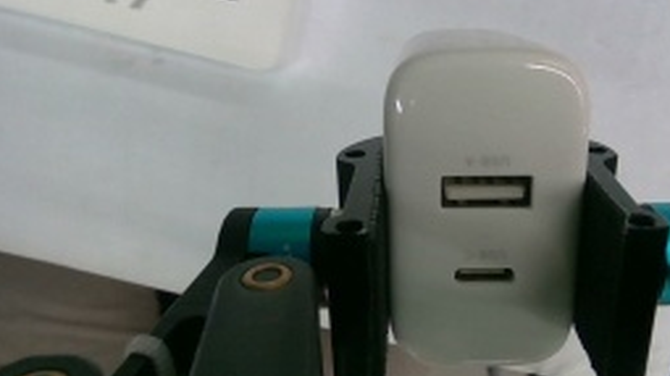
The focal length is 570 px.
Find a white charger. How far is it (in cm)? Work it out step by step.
Location: (487, 109)
Opposite edges: (486, 32), (486, 361)
Apparent size = 361 - 32 = 329 px
Real size ≈ 5.7 cm
Distance = focal length × real size / apparent size = 570 × 5.7 / 329 = 9.9 cm
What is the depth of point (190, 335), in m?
0.074
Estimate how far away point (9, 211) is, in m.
0.297
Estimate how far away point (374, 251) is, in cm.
8.1
